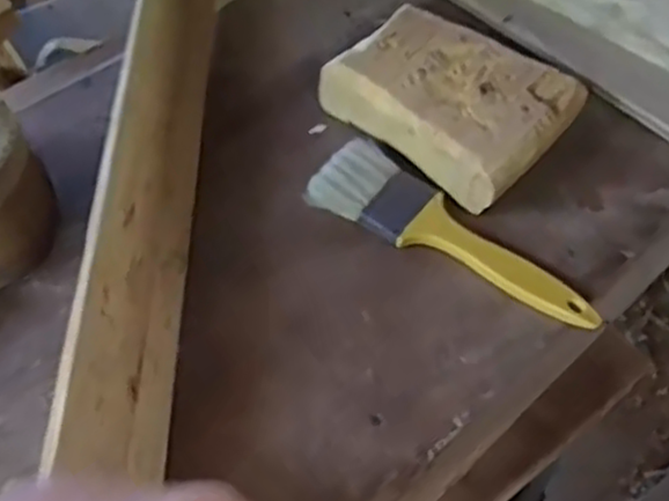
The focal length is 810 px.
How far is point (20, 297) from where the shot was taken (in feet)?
1.44

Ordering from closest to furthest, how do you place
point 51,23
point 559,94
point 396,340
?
point 396,340 → point 559,94 → point 51,23

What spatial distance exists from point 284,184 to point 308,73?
10.9 cm

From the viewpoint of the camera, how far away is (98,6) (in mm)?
728

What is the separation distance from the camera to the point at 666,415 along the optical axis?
1199 mm

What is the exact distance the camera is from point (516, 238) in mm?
469

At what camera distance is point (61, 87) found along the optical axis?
0.55 m

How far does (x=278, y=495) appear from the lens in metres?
0.37

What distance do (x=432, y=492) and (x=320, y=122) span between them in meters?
0.24

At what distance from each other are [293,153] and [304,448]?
18.9cm

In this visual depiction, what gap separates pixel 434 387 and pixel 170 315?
0.14 meters

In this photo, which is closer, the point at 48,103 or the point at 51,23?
the point at 48,103

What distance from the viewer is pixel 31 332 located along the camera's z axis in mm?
427

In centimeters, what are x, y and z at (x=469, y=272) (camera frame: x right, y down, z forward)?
(7.4, 1.2, 44.4)

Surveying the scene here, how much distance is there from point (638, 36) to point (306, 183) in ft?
0.79

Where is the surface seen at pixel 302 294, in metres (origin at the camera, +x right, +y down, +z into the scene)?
(-0.017, 0.024, 0.438)

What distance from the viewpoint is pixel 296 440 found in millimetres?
390

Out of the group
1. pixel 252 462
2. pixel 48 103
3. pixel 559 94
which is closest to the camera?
pixel 252 462

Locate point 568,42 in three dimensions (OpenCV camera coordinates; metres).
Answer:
(0.153, -0.136, 0.533)

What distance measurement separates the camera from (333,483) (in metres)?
0.38

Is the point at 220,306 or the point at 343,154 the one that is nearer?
the point at 220,306
